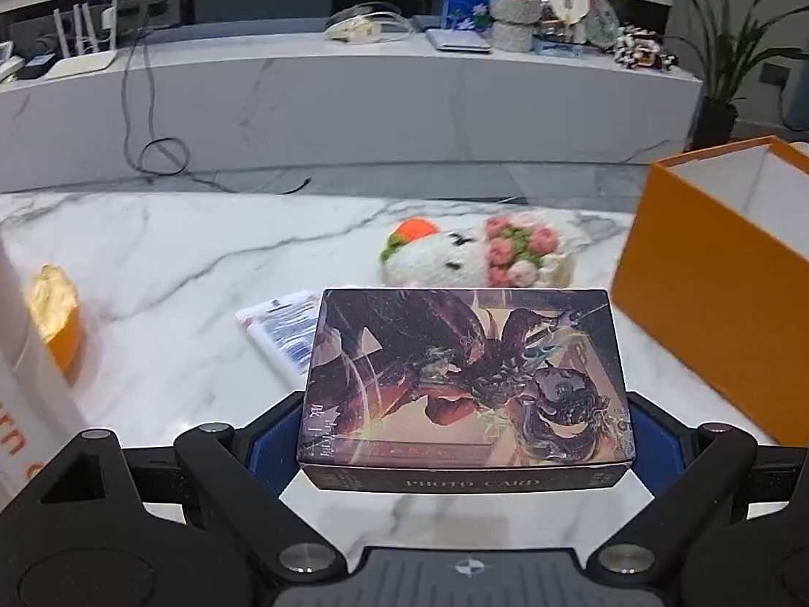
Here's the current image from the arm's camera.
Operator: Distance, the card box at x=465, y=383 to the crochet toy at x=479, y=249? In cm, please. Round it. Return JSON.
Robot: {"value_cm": 19}
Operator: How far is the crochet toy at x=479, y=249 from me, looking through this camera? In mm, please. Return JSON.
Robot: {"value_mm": 311}
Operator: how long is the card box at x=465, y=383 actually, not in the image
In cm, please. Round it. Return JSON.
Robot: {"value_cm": 7}
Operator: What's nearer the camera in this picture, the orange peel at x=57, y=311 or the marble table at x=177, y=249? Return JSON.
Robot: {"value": "orange peel"}
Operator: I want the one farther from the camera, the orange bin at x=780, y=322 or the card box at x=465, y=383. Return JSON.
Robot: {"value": "orange bin"}
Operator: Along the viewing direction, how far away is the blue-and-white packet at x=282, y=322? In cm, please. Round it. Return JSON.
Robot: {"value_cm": 32}
